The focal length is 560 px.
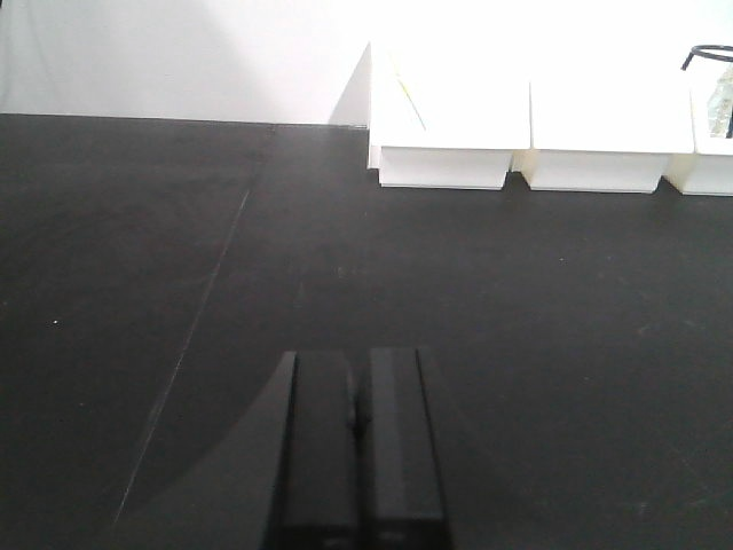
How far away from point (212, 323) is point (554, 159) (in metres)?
0.380

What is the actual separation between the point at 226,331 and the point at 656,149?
1.457 feet

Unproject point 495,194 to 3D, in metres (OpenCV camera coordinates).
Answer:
(0.146, -0.059, 0.588)

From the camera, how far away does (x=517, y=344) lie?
0.381m

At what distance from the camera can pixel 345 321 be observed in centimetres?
39.7

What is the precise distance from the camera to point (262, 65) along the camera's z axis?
2.425ft

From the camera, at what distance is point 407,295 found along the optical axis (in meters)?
0.428

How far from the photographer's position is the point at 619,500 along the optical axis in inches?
11.08

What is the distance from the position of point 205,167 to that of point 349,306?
0.299 metres

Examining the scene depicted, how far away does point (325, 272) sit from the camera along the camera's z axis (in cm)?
45.2

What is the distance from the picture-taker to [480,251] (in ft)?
1.593

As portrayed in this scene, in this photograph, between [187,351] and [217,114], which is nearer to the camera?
[187,351]

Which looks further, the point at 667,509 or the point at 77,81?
the point at 77,81

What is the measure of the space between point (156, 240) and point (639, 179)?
48.0 cm

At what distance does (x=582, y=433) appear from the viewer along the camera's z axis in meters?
0.317

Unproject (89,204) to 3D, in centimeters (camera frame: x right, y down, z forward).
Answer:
(-25.3, -4.5, 54.2)

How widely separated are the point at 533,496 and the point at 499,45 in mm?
591

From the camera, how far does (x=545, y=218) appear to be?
54.3 centimetres

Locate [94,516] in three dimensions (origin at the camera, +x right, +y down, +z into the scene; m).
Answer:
(-0.122, 0.124, 0.266)

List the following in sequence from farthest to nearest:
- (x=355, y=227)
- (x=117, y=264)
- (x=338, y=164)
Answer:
(x=338, y=164)
(x=355, y=227)
(x=117, y=264)

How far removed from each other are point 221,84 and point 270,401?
72.0 centimetres

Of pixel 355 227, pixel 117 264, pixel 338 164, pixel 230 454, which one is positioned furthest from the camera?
pixel 338 164

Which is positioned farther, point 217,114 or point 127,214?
point 217,114
